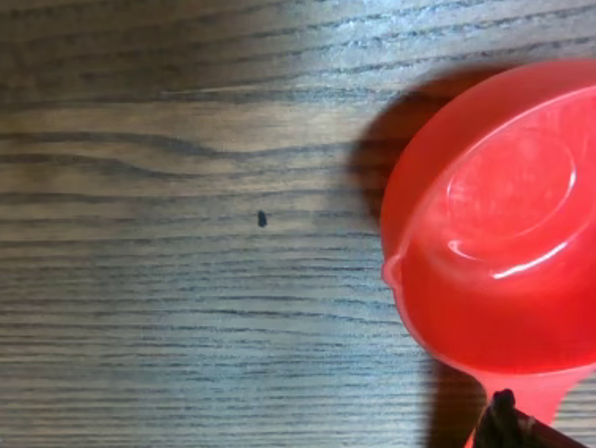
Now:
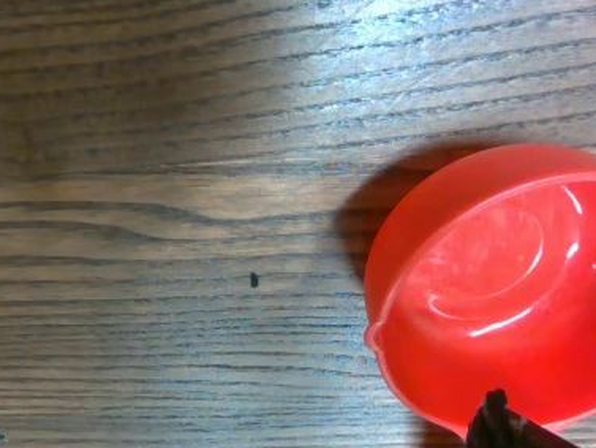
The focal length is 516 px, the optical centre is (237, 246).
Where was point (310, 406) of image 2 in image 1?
[319, 354]
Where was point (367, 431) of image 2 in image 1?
[378, 381]
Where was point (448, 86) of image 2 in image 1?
[477, 0]
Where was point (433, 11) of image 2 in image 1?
out of view
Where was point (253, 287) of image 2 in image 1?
[261, 226]
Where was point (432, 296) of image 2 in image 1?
[452, 236]
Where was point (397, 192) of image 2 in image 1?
[417, 121]
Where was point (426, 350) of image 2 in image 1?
[444, 292]
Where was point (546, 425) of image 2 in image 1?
[571, 369]
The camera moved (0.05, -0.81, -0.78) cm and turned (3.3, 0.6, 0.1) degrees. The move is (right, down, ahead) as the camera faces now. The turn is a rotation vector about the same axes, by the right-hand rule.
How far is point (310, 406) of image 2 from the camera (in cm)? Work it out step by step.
In image 1: (319, 354)
Lens distortion: small
Corrected for the turn = (319, 354) rotated by (-3.3, -0.6, -0.1) degrees = (315, 385)
Parallax in y = 385 - 406 = -21 px
Pixels from centre = 385 - 246 = 139 px
Depth = (focal length * move down - pixels from centre * move ahead) / parallax = (516 * (-0.81) - 139 * (-0.78)) / (-21) = (-417.96 - (-108.42)) / (-21) = -309.54 / (-21) = 14.7 cm
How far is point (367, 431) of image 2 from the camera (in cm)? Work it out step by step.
In image 1: (378, 381)
Lens distortion: small
Corrected for the turn = (378, 381) rotated by (-3.3, -0.6, -0.1) degrees = (375, 413)
Parallax in y = 413 - 431 = -18 px
Pixels from centre = 413 - 246 = 167 px
Depth = (focal length * move down - pixels from centre * move ahead) / parallax = (516 * (-0.81) - 167 * (-0.78)) / (-18) = (-417.96 - (-130.26)) / (-18) = -287.7 / (-18) = 16.0 cm
